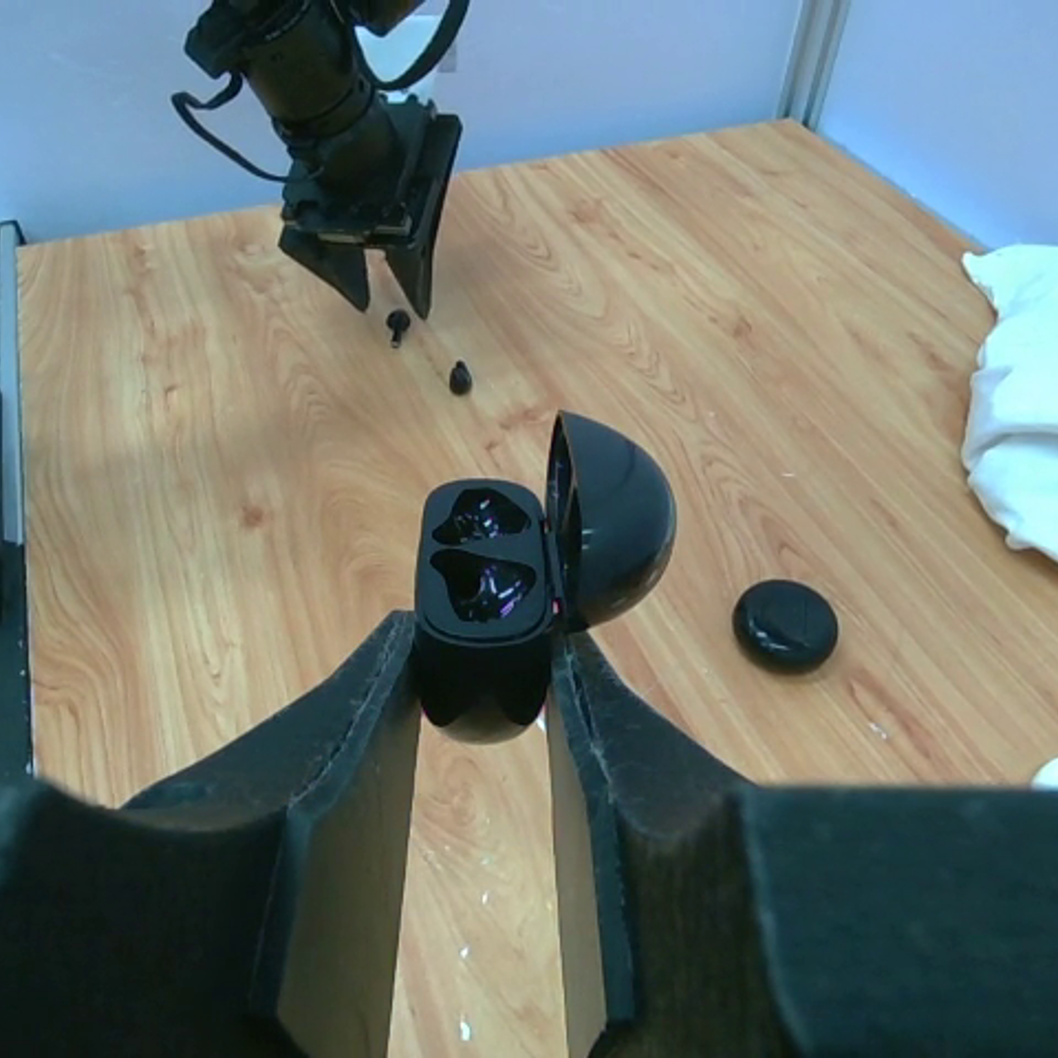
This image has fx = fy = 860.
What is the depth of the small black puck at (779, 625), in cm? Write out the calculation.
Actual span ≈ 4.7 cm
Endpoints: (735, 625), (836, 625)
Apparent span = 836 - 735 = 101 px
Distance from the camera = focal length × actual span / apparent span = 860 × 4.7 / 101 = 40.0 cm
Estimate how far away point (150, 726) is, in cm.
37.8
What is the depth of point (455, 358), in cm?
56.5
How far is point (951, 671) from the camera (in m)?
0.409
